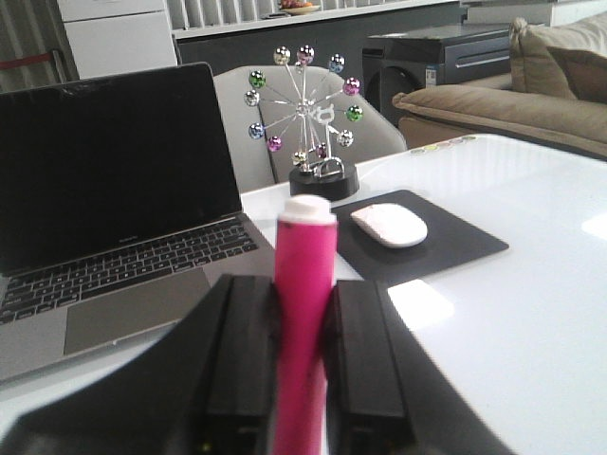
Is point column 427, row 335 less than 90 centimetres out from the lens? Yes
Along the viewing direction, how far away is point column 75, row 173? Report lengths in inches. About 22.0 inches
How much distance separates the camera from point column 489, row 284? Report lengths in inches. About 17.5 inches
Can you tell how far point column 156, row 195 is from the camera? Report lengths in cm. About 59.9 centimetres
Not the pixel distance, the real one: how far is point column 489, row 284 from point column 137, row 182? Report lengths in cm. About 42.4 centimetres
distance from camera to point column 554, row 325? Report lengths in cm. About 38.4 centimetres
